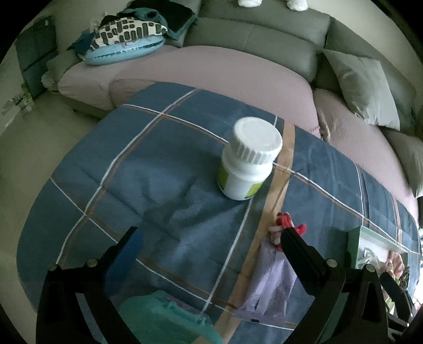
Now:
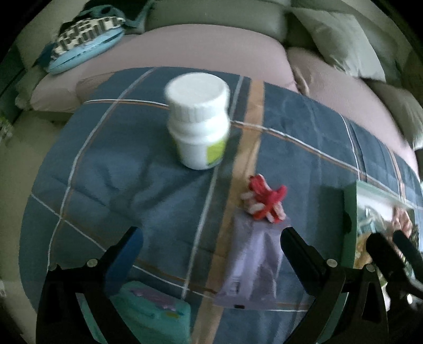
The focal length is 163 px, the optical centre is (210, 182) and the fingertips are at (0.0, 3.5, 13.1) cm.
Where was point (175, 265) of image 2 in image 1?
[204, 280]
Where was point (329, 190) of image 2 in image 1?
[336, 231]
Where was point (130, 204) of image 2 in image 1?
[169, 218]
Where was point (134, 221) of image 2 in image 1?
[170, 236]
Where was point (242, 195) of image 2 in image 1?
[271, 228]
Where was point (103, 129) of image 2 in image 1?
[145, 139]
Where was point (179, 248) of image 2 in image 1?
[210, 266]
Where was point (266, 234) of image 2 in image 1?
[285, 262]
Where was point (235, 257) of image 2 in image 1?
[258, 278]
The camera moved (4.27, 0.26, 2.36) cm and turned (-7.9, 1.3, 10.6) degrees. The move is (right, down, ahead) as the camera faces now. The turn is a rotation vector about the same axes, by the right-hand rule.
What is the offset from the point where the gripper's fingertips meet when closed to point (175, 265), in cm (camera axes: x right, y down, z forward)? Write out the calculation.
Same point in image 1: (204, 280)
Lens distortion: too large to triangulate
Depth by eye ≈ 14.7 cm
Right of the camera ≈ -3.5 cm
Down from the camera ≈ 8.4 cm
Offset = (right, down, depth) - fingertips = (-3.5, 8.4, 14.7) - (0.0, 3.5, 13.1) = (-3.5, 4.9, 1.6) cm
Would closing now pinch that exact spot? no
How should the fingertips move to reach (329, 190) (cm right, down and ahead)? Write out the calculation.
Same point in image 1: (336, 231)
Lens distortion: too large to triangulate
Depth by eye ≈ 17.9 cm
Right of the camera ≈ 16.2 cm
Down from the camera ≈ 1.1 cm
Offset = (right, down, depth) - fingertips = (16.2, 1.1, 17.9) - (0.0, 3.5, 13.1) = (16.2, -2.4, 4.8) cm
Would closing now pinch that exact spot? no
